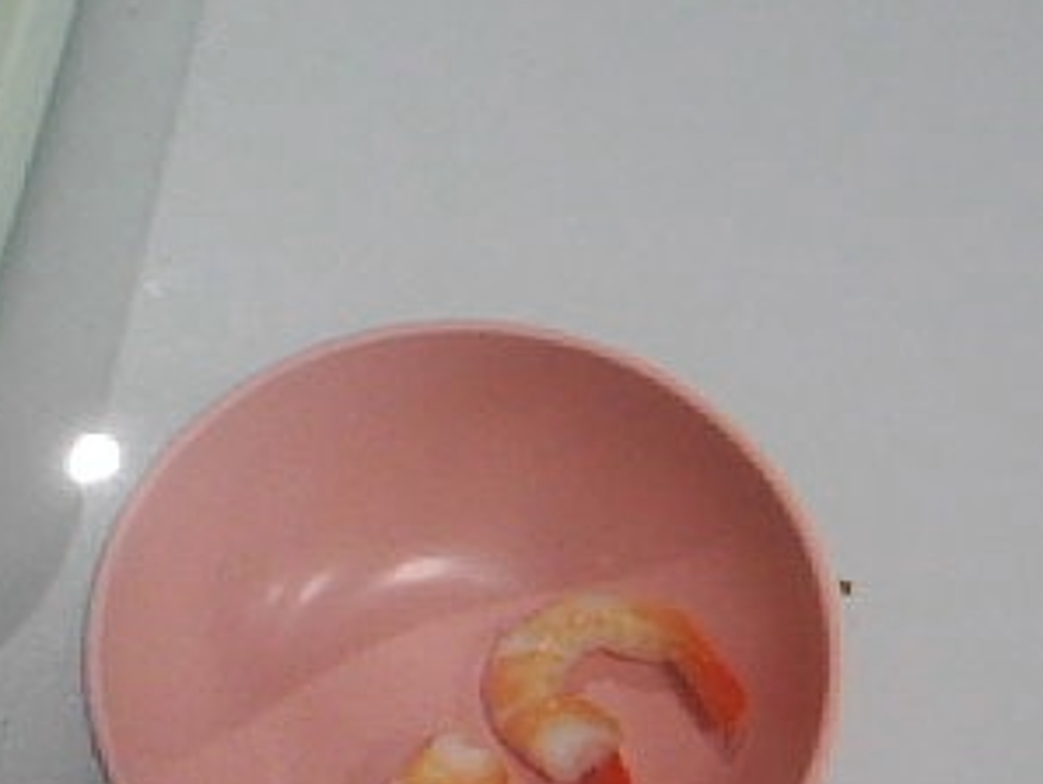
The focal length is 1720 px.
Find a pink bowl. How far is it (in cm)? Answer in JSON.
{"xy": [313, 572], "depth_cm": 35.4}
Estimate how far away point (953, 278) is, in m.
0.41
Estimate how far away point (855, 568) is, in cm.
37.6
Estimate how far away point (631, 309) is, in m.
0.41
